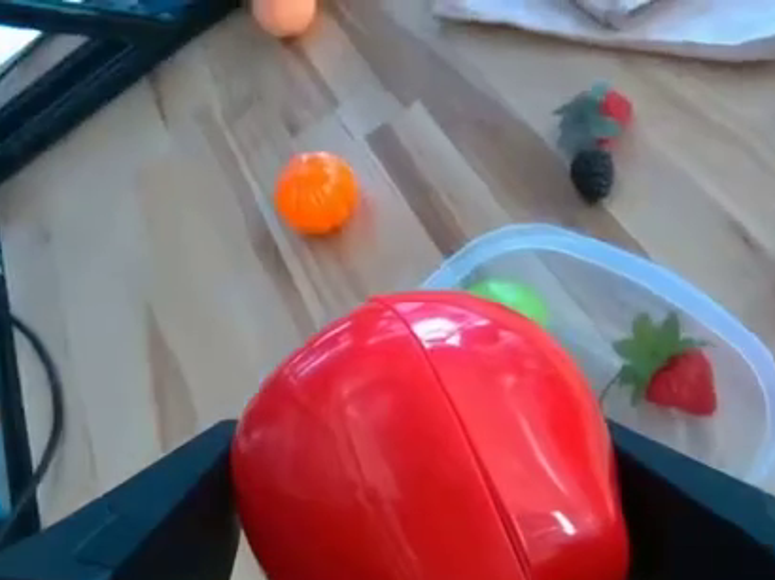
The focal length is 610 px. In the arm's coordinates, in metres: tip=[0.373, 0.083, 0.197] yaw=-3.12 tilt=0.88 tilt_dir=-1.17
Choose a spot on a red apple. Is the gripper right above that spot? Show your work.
Red apple: at (435, 482)
Where the gripper would land: (423, 447)
Gap right in the picture ≈ 0.012 m
Gap up in the picture ≈ -0.013 m
Picture right, in the arm's axes = (cos(yaw), sin(yaw)) = (cos(-3.12), sin(-3.12)) = (-1.000, -0.022)
Picture up, in the arm's axes = (-sin(yaw), cos(yaw)) = (0.022, -1.000)
Move = gap right × picture right + gap up × picture up = 0.012 × (-1.000, -0.022) + (-0.013) × (0.022, -1.000) = (-0.012, 0.013) m
Goal = tip + move = (0.373, 0.083) + (-0.012, 0.013) = (0.361, 0.096) m
Length of the move = √((-0.012)² + 0.013²) = 0.018 m
Lined up (within 0.02 m)? 0.018 < 0.02, so yes
